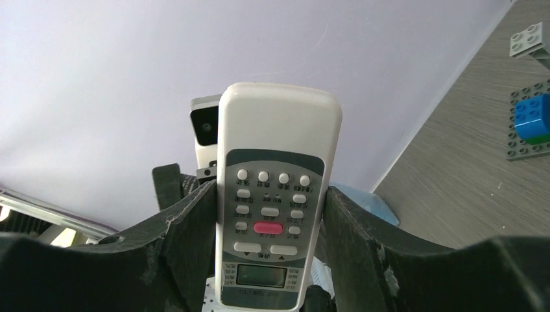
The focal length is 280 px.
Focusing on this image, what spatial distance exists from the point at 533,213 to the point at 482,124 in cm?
18.9

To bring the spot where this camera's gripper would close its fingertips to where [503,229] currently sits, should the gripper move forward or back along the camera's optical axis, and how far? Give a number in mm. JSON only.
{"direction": "forward", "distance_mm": 249}

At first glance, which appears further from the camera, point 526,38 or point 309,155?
point 526,38

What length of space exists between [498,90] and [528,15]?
15.4cm

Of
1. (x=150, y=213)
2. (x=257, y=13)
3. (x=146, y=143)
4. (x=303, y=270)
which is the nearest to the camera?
(x=303, y=270)

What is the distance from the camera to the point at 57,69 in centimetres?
60.8

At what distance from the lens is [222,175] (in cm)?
13.3

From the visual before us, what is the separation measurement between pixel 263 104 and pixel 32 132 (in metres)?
0.789

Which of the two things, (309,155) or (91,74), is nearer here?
(309,155)

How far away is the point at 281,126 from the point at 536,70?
21.83 inches

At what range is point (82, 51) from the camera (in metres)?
0.597

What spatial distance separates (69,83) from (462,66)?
88.3cm

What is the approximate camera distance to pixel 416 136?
65.1 cm

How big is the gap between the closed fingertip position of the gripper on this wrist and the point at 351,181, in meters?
0.669

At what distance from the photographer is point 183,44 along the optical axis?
2.001ft

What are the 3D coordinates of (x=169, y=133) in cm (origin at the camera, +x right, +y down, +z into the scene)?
(-26.3, -5.7, 68.7)

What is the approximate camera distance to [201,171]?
0.840ft

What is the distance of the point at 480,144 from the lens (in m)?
0.491

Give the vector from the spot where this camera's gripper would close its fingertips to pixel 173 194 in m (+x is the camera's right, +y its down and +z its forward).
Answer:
(-0.080, 0.013, 0.075)

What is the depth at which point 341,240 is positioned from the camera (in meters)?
0.103

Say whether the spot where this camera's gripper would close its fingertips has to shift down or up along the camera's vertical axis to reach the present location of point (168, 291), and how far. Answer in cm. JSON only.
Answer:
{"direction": "down", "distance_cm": 2.0}

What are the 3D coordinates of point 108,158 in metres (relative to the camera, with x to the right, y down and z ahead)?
(-0.422, 0.003, 0.700)

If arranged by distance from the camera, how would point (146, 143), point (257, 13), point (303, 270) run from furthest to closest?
point (146, 143) > point (257, 13) > point (303, 270)

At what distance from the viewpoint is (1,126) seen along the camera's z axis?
64.9 cm

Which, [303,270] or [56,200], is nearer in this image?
[303,270]

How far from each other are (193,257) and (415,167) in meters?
0.609

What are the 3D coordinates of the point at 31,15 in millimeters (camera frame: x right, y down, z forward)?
(-494, -284, 561)
